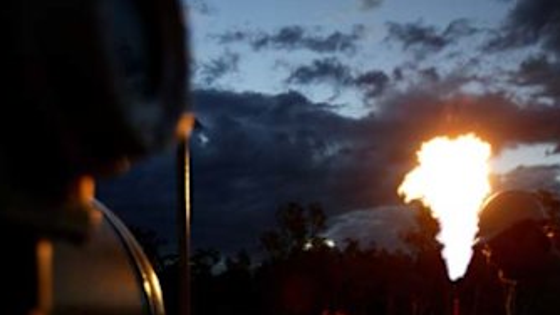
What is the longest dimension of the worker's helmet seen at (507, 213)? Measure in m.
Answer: 0.3
